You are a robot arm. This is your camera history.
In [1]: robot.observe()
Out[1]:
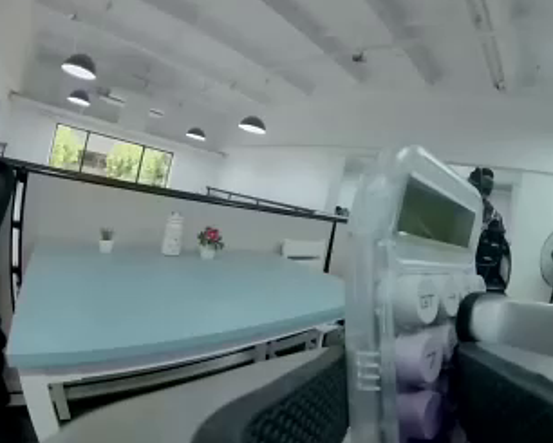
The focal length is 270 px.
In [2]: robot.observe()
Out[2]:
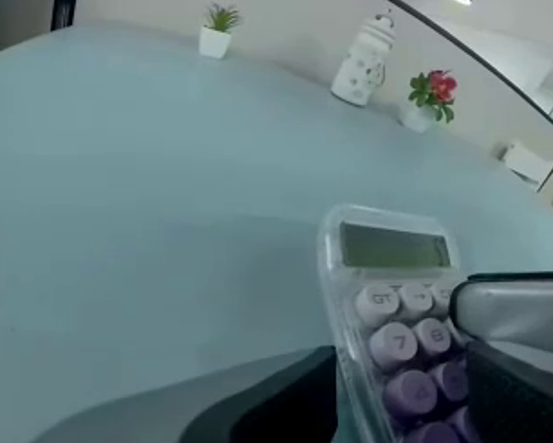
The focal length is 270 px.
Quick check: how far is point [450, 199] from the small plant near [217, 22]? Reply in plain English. Straight line: 0.46 m.
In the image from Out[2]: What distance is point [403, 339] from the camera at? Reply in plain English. About 0.09 m from the camera.
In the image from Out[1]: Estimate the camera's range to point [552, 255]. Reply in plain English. About 2.07 m.
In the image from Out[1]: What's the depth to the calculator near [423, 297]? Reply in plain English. Its depth is about 0.09 m.
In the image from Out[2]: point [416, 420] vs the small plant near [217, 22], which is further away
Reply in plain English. Probably the small plant near [217, 22].
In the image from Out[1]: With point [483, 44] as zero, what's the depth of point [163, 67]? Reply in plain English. It's 3.43 m deeper.
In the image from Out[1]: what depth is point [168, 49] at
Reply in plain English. About 5.00 m from the camera.
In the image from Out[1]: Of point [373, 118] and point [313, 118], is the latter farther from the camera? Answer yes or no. yes
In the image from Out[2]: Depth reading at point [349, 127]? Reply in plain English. It's about 0.39 m away.
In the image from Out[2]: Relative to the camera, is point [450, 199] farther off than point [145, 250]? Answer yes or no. yes
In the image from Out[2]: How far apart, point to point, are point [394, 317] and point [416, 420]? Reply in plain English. Estimated: 0.04 m.
